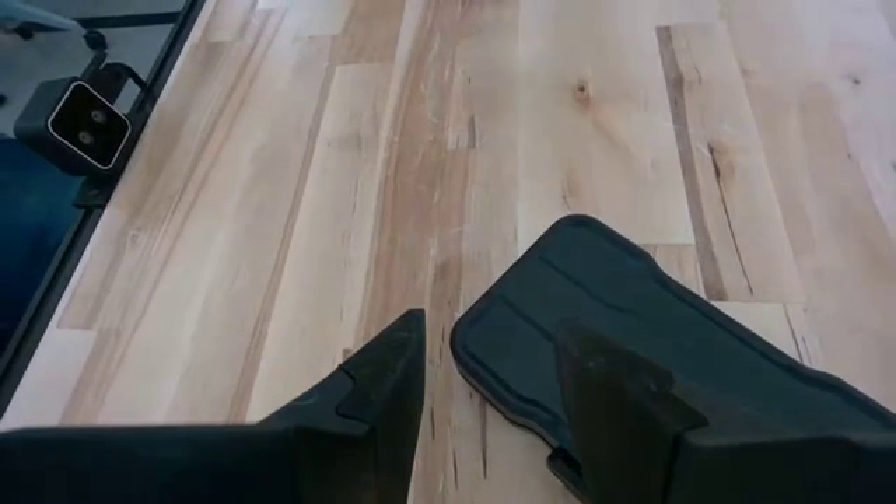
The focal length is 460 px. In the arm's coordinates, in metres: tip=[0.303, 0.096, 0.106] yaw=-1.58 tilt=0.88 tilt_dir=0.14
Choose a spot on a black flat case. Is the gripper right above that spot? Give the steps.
Black flat case: pixel (632, 322)
Spot straight below the gripper: (515, 408)
Gap right in the image ≈ 0.050 m
Gap up in the image ≈ 0.028 m
Image right, in the arm's axes = (cos(yaw), sin(yaw)) = (cos(-1.58), sin(-1.58)) = (-0.009, -1.000)
Image up, in the arm's axes = (-sin(yaw), cos(yaw)) = (1.000, -0.009)
Move = gap right × image right + gap up × image up = 0.050 × (-0.009, -1.000) + 0.028 × (1.000, -0.009) = (0.028, -0.050) m
Goal = tip + move = (0.303, 0.096) + (0.028, -0.050) = (0.331, 0.046) m
Length of the move = √(0.028² + (-0.050)²) = 0.057 m
Lined up (within 0.02 m)? 0.057 ≥ 0.02, so no
